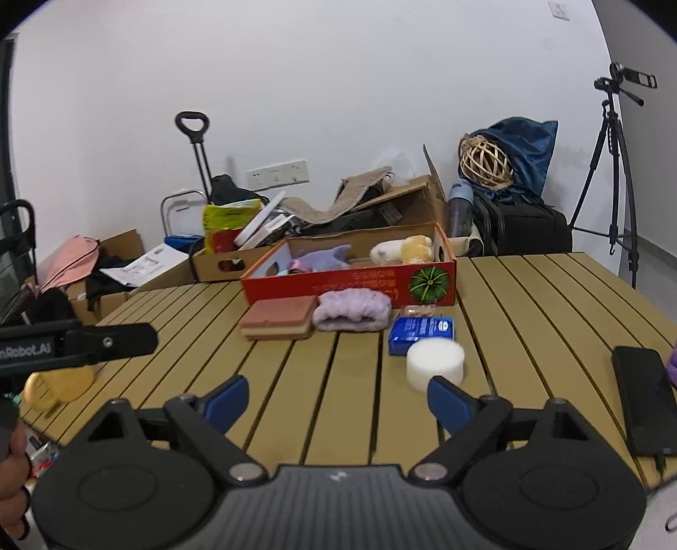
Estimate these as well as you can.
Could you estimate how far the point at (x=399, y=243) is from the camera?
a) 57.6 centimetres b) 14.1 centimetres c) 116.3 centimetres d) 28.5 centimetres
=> a) 57.6 centimetres
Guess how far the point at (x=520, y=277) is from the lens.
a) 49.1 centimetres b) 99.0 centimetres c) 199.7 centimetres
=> a) 49.1 centimetres
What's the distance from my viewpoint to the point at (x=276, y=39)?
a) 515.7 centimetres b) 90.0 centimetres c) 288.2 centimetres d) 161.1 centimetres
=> b) 90.0 centimetres
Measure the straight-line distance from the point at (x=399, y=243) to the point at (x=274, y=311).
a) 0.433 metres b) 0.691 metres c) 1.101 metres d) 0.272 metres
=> d) 0.272 metres
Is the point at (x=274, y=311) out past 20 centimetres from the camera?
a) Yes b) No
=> a) Yes
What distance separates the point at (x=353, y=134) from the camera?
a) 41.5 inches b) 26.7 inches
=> a) 41.5 inches
